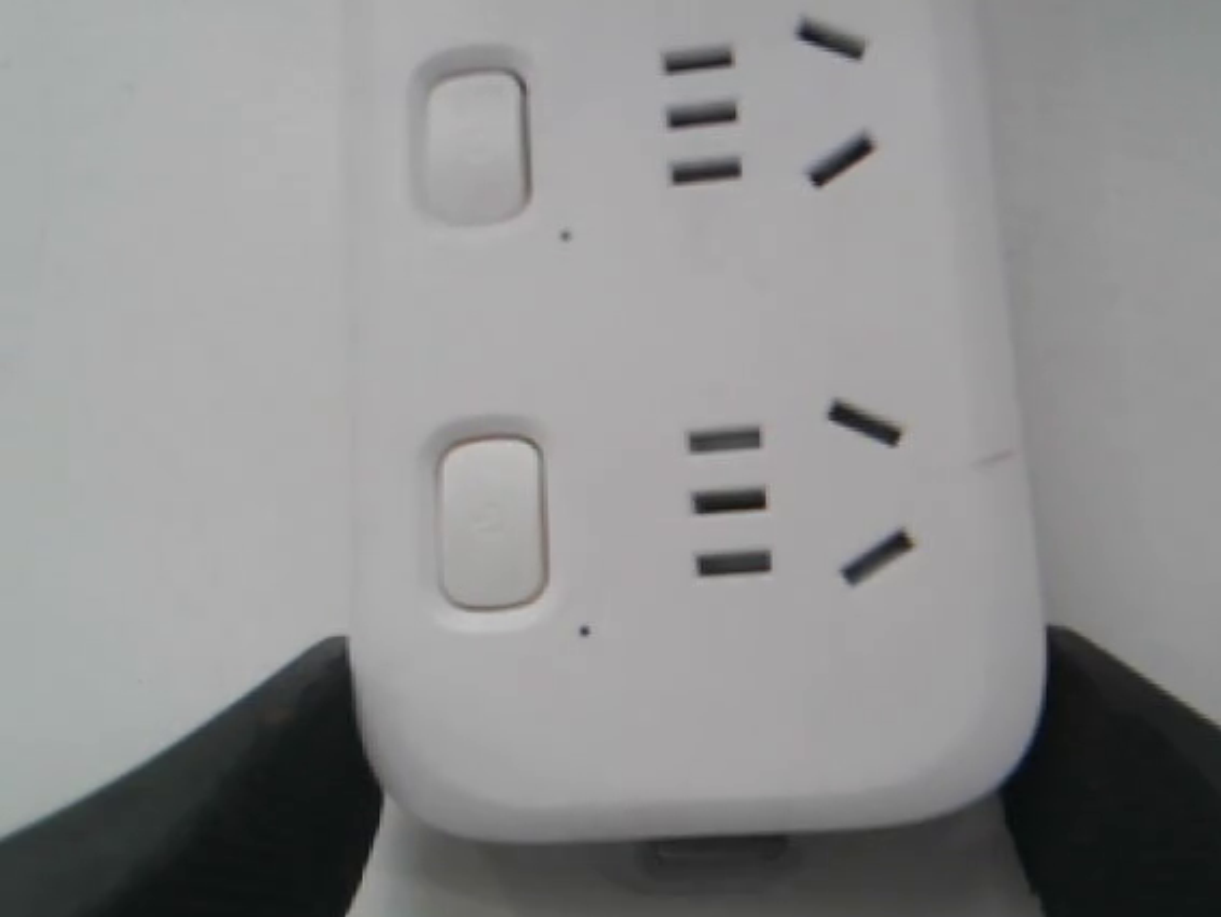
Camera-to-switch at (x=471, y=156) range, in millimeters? About 113 mm.
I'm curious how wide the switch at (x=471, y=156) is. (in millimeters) About 11 mm.
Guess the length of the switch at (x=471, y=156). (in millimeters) About 17 mm.
